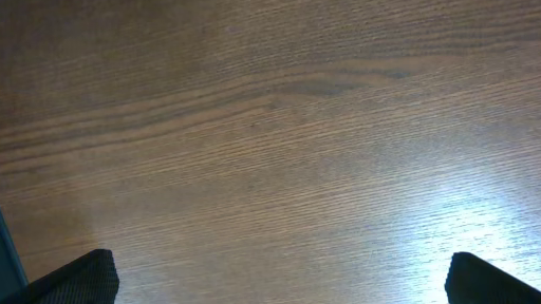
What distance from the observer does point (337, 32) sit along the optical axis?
0.239 meters

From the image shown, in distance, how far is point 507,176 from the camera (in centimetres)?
24.7

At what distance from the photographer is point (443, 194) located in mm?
253

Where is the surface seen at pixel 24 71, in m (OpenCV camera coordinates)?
(-0.187, -0.062, 0.263)

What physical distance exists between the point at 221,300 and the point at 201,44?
0.202 metres

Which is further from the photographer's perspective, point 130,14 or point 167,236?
point 167,236

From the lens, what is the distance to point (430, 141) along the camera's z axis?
247 millimetres

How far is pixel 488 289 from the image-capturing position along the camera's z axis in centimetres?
7.6

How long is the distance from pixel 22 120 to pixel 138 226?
12.2cm

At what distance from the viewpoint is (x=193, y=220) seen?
0.273 meters

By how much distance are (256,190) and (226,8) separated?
0.135 m

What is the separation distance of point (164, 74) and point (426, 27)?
0.191 meters

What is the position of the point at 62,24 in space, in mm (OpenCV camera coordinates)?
(-154, -95, 255)

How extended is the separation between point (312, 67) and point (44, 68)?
0.661 feet

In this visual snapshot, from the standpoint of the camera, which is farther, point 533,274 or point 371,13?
point 533,274

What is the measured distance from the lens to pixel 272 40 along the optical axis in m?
0.244

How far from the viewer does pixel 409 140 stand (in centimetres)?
24.8

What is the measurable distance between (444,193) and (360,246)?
0.074 m

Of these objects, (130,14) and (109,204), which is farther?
(109,204)

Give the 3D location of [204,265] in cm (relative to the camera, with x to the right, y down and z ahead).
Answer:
(-5.3, 9.1, 27.9)

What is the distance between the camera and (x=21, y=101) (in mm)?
268
